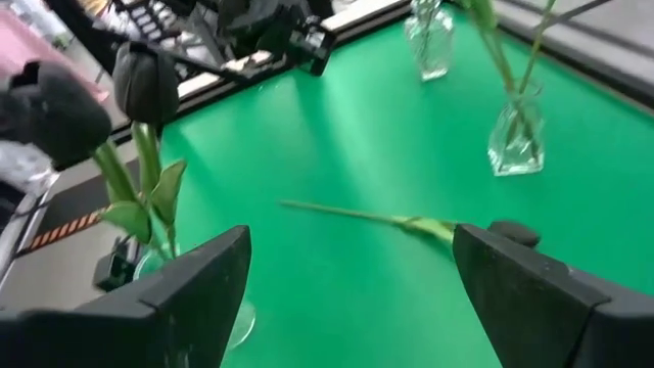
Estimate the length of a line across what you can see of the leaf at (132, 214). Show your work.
Real size ≈ 1.6 cm
Edges: (124, 229), (139, 204)
Size in pixels = √((139 - 124)² + (229 - 204)²) = 29 px
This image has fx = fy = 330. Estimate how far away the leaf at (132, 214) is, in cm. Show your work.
Distance from the camera = focal length · real size / size in pixels = 330 · 1.6 / 29 = 18.2 cm
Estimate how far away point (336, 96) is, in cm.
66.5
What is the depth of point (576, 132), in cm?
43.9
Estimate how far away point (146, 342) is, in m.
0.053
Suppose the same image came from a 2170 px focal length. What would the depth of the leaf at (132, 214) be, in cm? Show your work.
Distance from the camera = focal length · real size / size in pixels = 2170 · 1.6 / 29 = 119.7 cm
